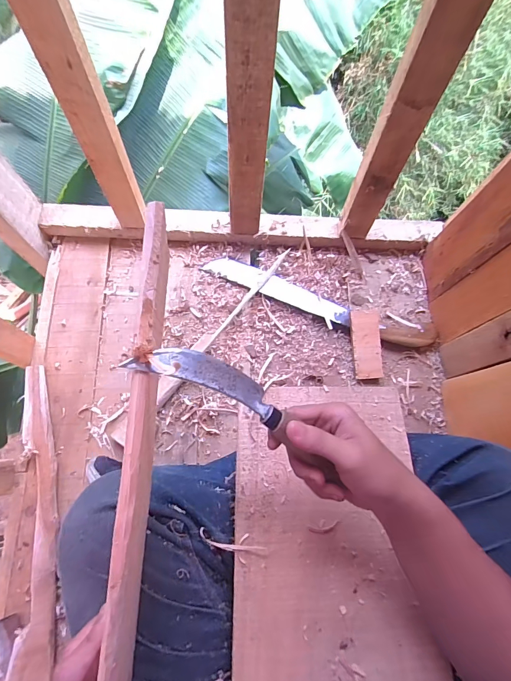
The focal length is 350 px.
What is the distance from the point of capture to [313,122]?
1.348m

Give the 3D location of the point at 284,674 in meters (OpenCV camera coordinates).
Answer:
(0.026, 0.299, 0.315)

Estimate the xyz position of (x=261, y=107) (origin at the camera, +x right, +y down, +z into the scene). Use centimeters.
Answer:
(0.7, -28.0, 42.2)

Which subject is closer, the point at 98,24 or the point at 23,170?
the point at 98,24

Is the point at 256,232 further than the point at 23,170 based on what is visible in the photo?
No

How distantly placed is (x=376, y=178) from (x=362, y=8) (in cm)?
223.4

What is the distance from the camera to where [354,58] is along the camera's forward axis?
212.2cm

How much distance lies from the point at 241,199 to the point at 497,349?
0.435 meters

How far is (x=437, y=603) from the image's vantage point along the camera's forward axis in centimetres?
28.6

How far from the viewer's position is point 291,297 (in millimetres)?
648

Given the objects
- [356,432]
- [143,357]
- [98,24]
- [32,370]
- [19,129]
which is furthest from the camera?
[19,129]

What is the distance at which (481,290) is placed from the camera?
1.720ft

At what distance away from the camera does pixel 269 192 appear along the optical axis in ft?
6.262

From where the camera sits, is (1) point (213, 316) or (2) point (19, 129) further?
(2) point (19, 129)

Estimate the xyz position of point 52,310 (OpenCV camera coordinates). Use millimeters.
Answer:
(-358, -53, 619)

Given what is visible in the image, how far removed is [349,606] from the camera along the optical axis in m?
0.340

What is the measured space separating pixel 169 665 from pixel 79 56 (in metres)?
0.611

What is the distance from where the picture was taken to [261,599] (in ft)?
1.114

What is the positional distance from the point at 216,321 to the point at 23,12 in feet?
1.424

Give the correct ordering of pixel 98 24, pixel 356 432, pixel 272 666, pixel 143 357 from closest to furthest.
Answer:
pixel 143 357 < pixel 356 432 < pixel 272 666 < pixel 98 24

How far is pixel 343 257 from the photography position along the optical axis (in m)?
0.678

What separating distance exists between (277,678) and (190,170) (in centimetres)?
130.2

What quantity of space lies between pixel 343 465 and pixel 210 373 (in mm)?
121
